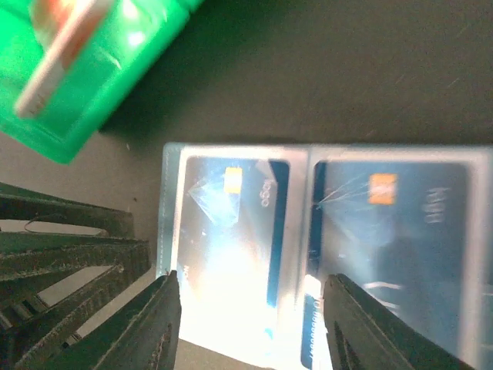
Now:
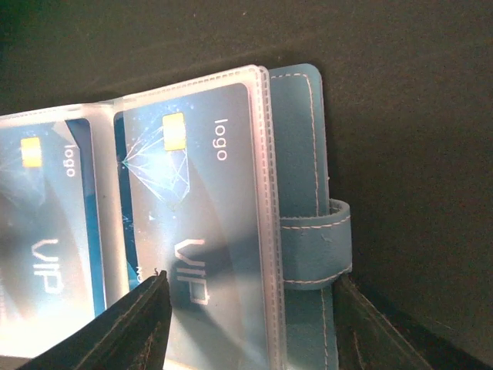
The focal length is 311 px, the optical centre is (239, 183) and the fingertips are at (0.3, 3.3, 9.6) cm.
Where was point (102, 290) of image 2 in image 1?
[275, 304]
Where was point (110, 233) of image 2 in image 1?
[293, 260]
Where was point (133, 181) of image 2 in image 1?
[326, 221]
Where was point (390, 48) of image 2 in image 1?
out of view
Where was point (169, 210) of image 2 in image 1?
[363, 252]
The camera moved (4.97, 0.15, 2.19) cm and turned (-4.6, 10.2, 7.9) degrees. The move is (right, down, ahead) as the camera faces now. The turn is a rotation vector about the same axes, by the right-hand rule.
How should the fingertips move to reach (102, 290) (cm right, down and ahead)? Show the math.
In image 1: (275, 304)
Lens distortion: small
Corrected for the turn = (275, 304) rotated by (4.6, -10.2, -7.9) degrees = (233, 273)
Parallax in x = 233 - 102 = 131 px
Pixels from centre = 233 - 239 = -6 px
Depth = (focal length · move right - pixels from centre · move ahead) / parallax = (311 · 4.97 - (-6) · 2.19) / 131 = (1545.67 - (-13.14)) / 131 = 1558.81 / 131 = 11.9 cm
Right of the camera = (x - centre x) · depth / focal length = (102 - 239) · 11.9 / 311 = -5.2 cm
Down from the camera = (y - centre y) · depth / focal length = (290 - 183) · 11.9 / 311 = 4.1 cm
From the fingertips = (right, down, depth) - fingertips = (-5.2, 4.1, 11.9) - (0.3, 3.3, 9.6) = (-5.5, 0.8, 2.3) cm
Between the fingers? no
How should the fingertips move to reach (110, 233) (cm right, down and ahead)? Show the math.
In image 1: (293, 260)
Lens distortion: small
Corrected for the turn = (293, 260) rotated by (4.6, -10.2, -7.9) degrees = (245, 229)
Parallax in x = 245 - 110 = 135 px
Pixels from centre = 245 - 239 = 6 px
Depth = (focal length · move right - pixels from centre · move ahead) / parallax = (311 · 4.97 - 6 · 2.19) / 135 = (1545.67 - 13.14) / 135 = 1532.53 / 135 = 11.4 cm
Right of the camera = (x - centre x) · depth / focal length = (110 - 239) · 11.4 / 311 = -4.7 cm
Down from the camera = (y - centre y) · depth / focal length = (233 - 183) · 11.4 / 311 = 1.8 cm
From the fingertips = (right, down, depth) - fingertips = (-4.7, 1.8, 11.4) - (0.3, 3.3, 9.6) = (-5.0, -1.5, 1.8) cm
Between the fingers? no
